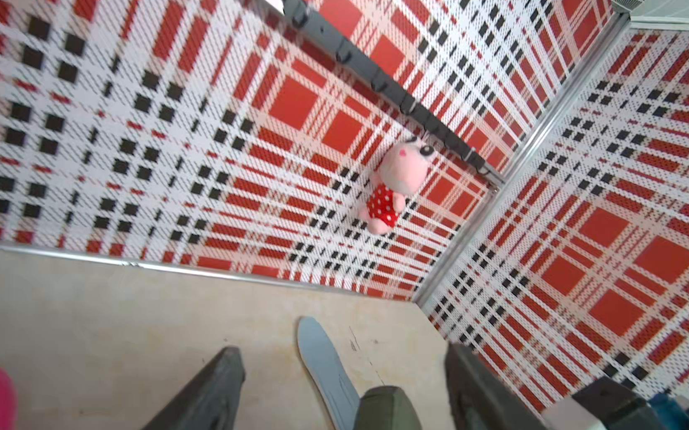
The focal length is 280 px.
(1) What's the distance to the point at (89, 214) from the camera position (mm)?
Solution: That's 434 mm.
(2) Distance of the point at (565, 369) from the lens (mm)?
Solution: Around 674 mm.
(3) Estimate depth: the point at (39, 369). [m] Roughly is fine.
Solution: Close to 0.30 m.
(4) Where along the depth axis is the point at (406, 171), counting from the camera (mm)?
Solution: 541 mm, roughly.
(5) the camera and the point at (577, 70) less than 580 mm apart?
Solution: no
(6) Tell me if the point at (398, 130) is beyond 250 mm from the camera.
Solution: yes
